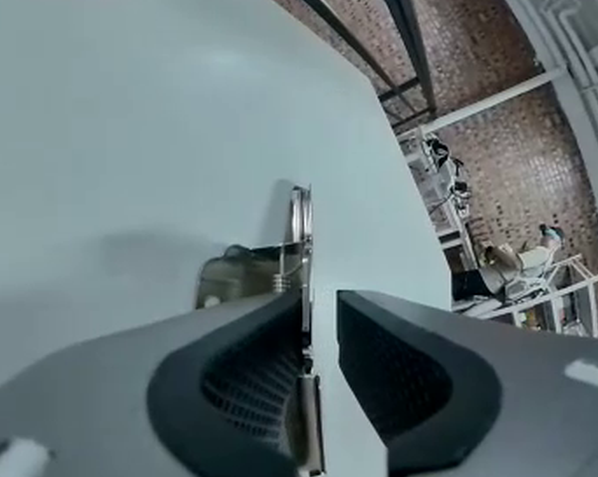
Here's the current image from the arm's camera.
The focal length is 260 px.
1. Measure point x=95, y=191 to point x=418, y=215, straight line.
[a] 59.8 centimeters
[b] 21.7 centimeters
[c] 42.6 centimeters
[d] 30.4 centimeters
a
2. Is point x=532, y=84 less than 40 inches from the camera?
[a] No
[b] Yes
a
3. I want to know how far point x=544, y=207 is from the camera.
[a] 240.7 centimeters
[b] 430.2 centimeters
a
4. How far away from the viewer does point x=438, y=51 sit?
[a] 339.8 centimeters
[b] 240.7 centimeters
b
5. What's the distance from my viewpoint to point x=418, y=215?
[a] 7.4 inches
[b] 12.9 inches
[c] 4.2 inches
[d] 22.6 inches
d
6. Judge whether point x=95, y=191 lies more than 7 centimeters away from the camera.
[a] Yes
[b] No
a
